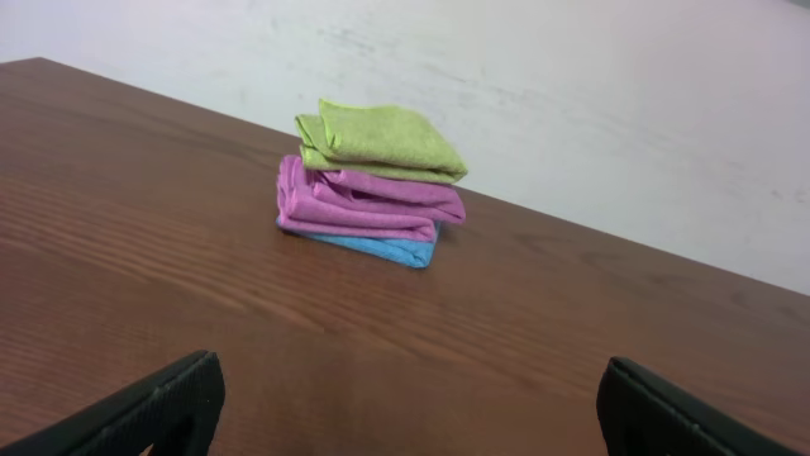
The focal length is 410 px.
> If I wanted my jaws lined up with the cloth at (381, 141), how far would I slide sideways?
Close to 1.0 in to the left.
> If the hand keeps moving straight where it points, how far until the fingertips are level with the cloth at (381, 141)?
12.3 in or so.
